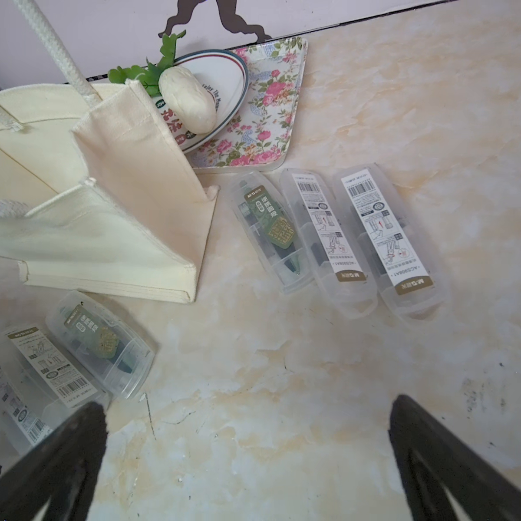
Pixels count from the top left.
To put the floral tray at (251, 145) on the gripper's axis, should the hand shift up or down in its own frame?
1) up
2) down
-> 1
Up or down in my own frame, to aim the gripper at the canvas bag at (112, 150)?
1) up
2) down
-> 1
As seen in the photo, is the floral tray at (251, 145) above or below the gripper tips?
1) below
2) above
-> 2
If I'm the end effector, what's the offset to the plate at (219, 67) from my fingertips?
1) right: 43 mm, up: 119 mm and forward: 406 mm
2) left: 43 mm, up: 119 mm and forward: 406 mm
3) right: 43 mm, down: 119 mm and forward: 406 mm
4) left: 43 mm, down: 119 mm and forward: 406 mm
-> 2
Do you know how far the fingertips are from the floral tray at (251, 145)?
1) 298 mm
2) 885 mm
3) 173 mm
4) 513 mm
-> 1
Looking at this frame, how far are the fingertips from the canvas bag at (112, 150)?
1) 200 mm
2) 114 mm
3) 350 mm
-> 1
